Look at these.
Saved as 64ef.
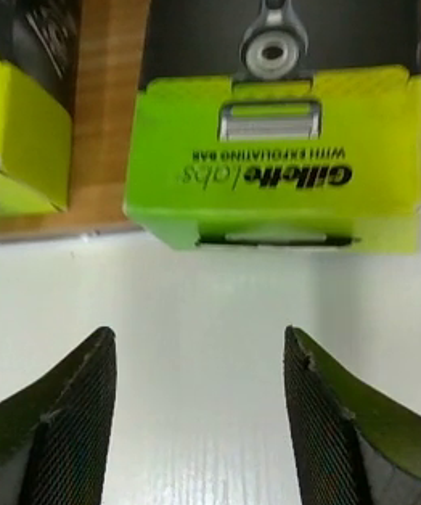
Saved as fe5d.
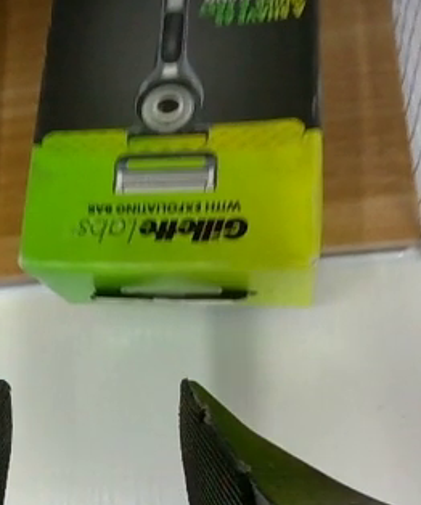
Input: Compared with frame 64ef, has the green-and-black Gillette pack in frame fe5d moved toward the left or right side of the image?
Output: left
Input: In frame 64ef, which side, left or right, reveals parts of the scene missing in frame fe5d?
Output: left
